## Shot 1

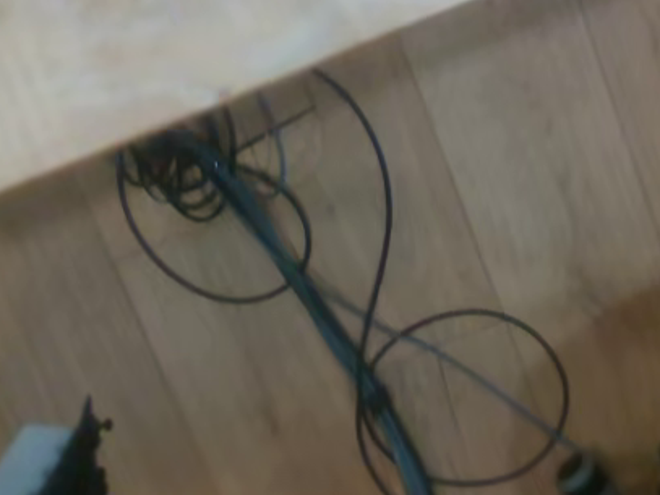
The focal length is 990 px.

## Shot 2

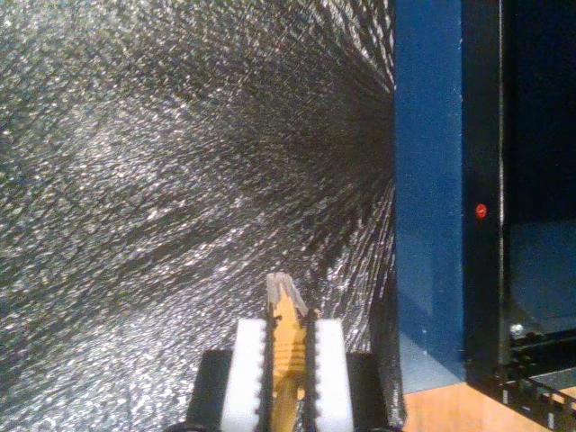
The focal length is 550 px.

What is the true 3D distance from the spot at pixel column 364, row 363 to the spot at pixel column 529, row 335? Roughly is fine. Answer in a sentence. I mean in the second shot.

The 3D distance between the spot at pixel column 364, row 363 and the spot at pixel column 529, row 335 comes to 29 centimetres.

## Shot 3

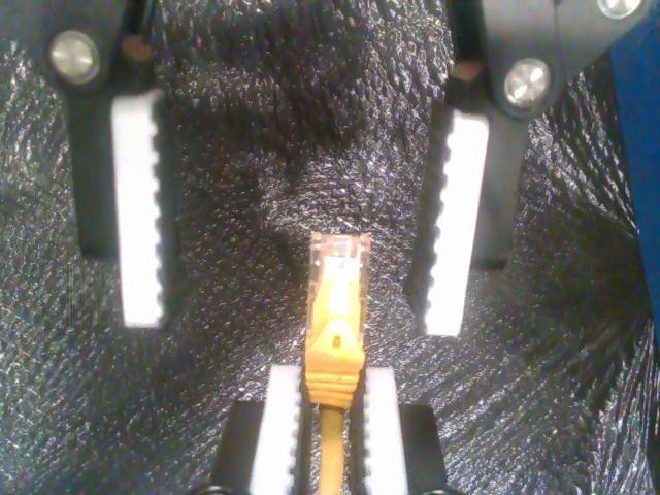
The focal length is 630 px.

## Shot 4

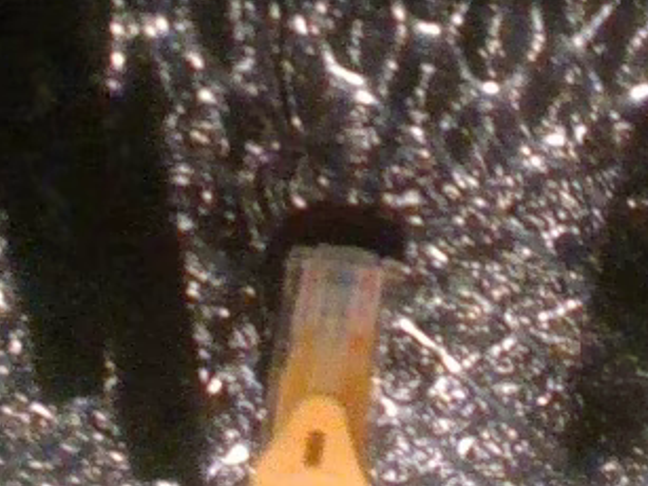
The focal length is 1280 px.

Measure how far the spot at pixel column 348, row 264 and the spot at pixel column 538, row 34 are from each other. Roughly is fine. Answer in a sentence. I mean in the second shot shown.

The real-world distance between the spot at pixel column 348, row 264 and the spot at pixel column 538, row 34 is approximately 24 centimetres.

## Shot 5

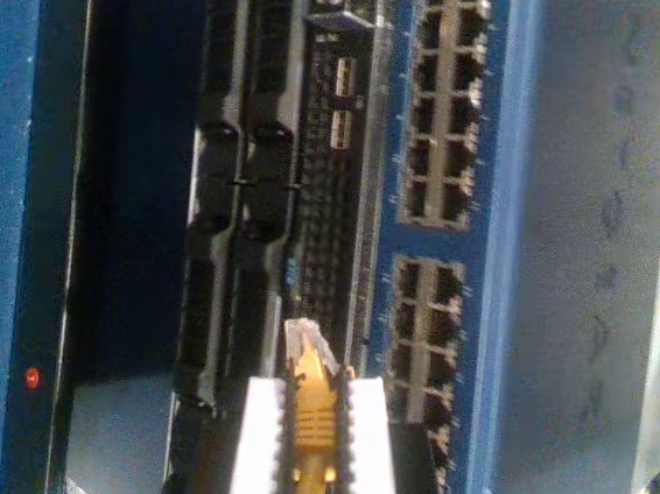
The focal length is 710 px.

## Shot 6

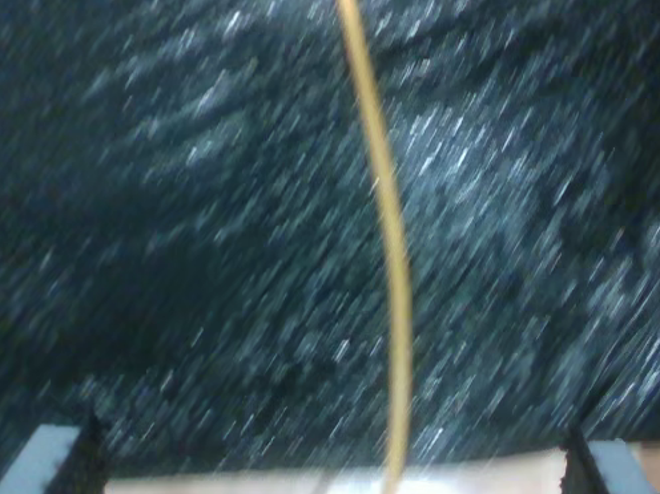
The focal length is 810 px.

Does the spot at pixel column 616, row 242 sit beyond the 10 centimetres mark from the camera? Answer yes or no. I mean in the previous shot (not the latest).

Yes.

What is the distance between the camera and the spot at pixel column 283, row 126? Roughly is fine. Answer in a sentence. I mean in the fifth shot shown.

Measured from the camera, the spot at pixel column 283, row 126 is 25 centimetres away.

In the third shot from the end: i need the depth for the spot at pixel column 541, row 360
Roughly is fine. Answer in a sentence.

Relative to the camera, the spot at pixel column 541, row 360 sits at a depth of 14 centimetres.

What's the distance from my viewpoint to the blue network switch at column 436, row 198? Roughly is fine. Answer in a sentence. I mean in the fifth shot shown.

The distance between the lens and the blue network switch at column 436, row 198 is 23 centimetres.

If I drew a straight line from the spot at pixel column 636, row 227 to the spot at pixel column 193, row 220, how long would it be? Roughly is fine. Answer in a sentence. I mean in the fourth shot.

Measured point to point, the spot at pixel column 636, row 227 and the spot at pixel column 193, row 220 are 4 centimetres apart.

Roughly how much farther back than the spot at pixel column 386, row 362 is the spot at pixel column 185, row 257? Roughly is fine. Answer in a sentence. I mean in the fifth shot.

The range offset of the spot at pixel column 185, row 257 beyond the spot at pixel column 386, row 362 is 4 centimetres.

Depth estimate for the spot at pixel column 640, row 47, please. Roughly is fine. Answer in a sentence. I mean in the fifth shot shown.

The picture puts the spot at pixel column 640, row 47 at a depth of 32 centimetres.

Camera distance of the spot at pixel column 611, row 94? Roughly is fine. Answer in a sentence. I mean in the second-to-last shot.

Looking through the camera, the spot at pixel column 611, row 94 is about 29 centimetres away.

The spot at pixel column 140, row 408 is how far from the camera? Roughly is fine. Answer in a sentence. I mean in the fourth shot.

The spot at pixel column 140, row 408 is at a depth of 14 centimetres.

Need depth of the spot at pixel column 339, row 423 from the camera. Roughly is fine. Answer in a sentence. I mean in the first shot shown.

In camera coordinates, the spot at pixel column 339, row 423 has a depth of 116 centimetres.

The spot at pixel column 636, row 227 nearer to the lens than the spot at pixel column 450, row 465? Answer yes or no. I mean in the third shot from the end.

Yes.

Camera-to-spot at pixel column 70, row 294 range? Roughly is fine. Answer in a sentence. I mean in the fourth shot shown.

Seen from the camera, the spot at pixel column 70, row 294 lies at a depth of 13 centimetres.

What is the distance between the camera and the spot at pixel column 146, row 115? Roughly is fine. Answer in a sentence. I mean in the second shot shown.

The camera is separated from the spot at pixel column 146, row 115 by 32 centimetres.

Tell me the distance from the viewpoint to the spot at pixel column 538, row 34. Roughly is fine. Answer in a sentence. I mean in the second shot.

The camera is separated from the spot at pixel column 538, row 34 by 42 centimetres.

